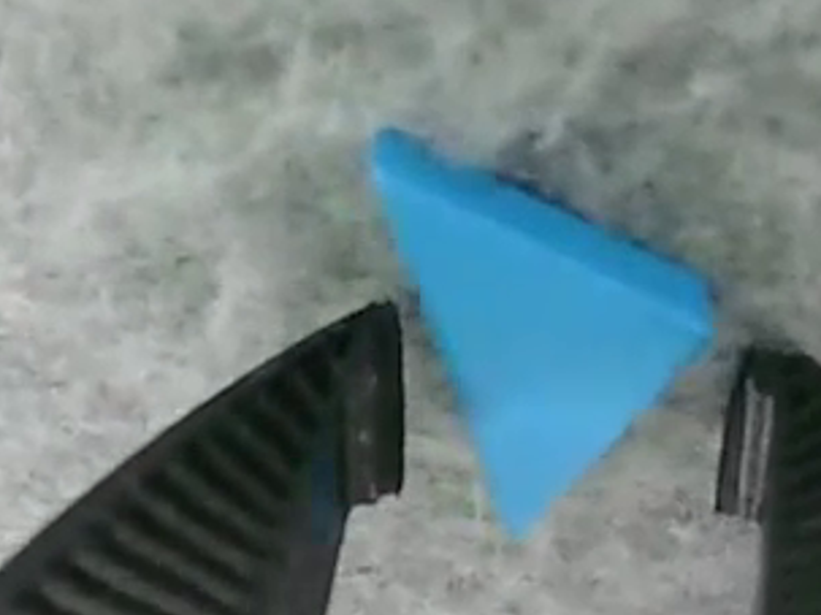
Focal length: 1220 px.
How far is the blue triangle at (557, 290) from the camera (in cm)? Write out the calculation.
Real size: about 2.2 cm
Opposite edges: (435, 337), (655, 254)
Size in pixels = sqrt((655 - 435)^2 + (337 - 254)^2) = 235 px
Depth = focal length * real size / size in pixels = 1220 * 2.2 / 235 = 11.4 cm
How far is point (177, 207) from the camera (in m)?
0.12
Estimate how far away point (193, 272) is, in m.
0.12
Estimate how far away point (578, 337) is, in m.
0.11
